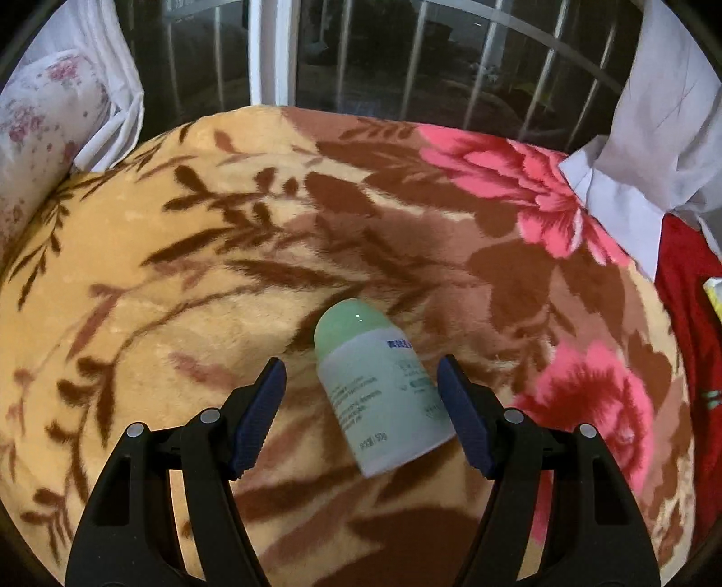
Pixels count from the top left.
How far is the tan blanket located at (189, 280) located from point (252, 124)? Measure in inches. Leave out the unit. 7.9
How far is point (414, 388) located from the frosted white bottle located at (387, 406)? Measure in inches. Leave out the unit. 0.5
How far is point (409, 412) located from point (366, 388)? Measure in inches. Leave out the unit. 0.7
